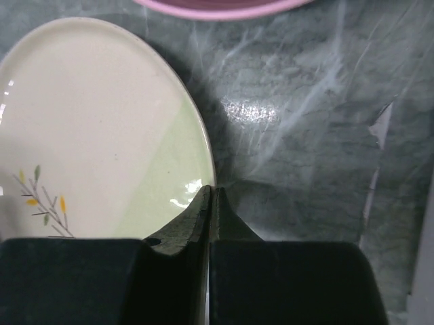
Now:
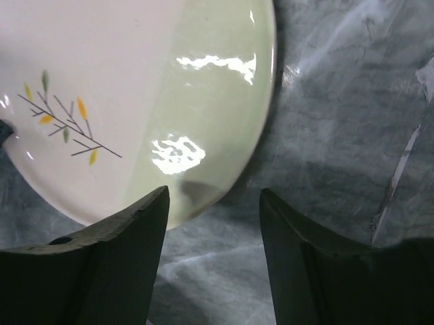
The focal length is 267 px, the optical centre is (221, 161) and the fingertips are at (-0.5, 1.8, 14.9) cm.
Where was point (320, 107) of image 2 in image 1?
[300, 157]
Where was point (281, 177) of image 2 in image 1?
[274, 215]
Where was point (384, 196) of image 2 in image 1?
[360, 226]
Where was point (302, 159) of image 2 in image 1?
[290, 199]
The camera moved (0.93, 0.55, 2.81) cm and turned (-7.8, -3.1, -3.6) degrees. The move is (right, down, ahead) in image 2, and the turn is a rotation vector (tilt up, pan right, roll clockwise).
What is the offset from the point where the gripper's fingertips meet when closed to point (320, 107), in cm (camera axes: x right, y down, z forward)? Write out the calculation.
Match in image 1: (300, 157)
Lens distortion: small
With the camera's turn undone = (300, 157) rotated by (7.8, 3.1, 3.6) degrees = (318, 126)
Disparity in y = 126 − 107 = 19 px
Pixels from centre = 126 − 161 = -35 px
Depth = (focal length × move down − pixels from centre × move ahead) ÷ disparity = (267 × 0.55 − (-35) × 2.81) ÷ 19 = (146.85 − (-98.35)) ÷ 19 = 245.2 ÷ 19 = 12.9 cm
Right of the camera = (x − centre x) × depth ÷ focal length = (320 − 221) × 12.9 ÷ 267 = 4.8 cm
Down from the camera = (y − centre y) × depth ÷ focal length = (107 − 161) × 12.9 ÷ 267 = -2.6 cm
From the fingertips = (right, down, depth) − fingertips = (4.8, -2.6, 12.9) − (-0.5, 1.8, 14.9) = (5.3, -4.4, -2.0) cm
Between the fingers? no
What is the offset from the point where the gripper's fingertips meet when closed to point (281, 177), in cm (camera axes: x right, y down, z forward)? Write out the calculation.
Match in image 1: (274, 215)
Lens distortion: small
With the camera's turn undone = (274, 215) rotated by (7.8, 3.1, 3.6) degrees = (286, 182)
Disparity in x = 286 − 281 = 5 px, too small to triangulate
Estimated depth ≈ 14.6 cm
Right of the camera = (x − centre x) × depth ÷ focal length = (281 − 221) × 14.6 ÷ 267 = 3.3 cm
Down from the camera = (y − centre y) × depth ÷ focal length = (177 − 161) × 14.6 ÷ 267 = 0.9 cm
From the fingertips = (right, down, depth) − fingertips = (3.3, 0.9, 14.6) − (-0.5, 1.8, 14.9) = (3.8, -0.9, -0.3) cm
Between the fingers? maybe
